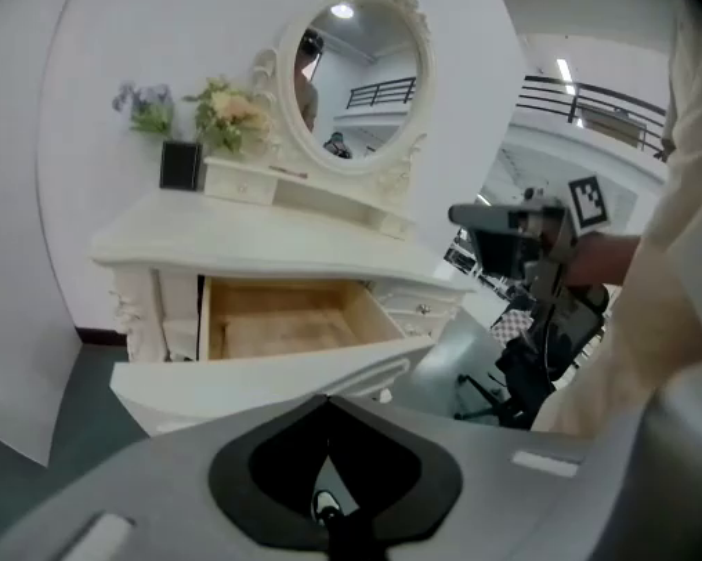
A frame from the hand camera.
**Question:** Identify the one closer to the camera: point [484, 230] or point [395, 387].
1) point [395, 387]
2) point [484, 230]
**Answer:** 2

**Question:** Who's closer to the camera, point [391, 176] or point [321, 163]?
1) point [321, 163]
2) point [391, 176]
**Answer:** 1

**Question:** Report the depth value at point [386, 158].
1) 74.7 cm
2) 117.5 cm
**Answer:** 1

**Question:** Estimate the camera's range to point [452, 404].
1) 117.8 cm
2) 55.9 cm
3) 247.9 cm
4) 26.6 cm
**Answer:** 1

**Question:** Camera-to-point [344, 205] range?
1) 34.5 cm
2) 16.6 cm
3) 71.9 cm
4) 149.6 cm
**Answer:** 3

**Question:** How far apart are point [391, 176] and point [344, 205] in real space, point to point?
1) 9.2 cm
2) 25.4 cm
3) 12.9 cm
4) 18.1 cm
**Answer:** 2

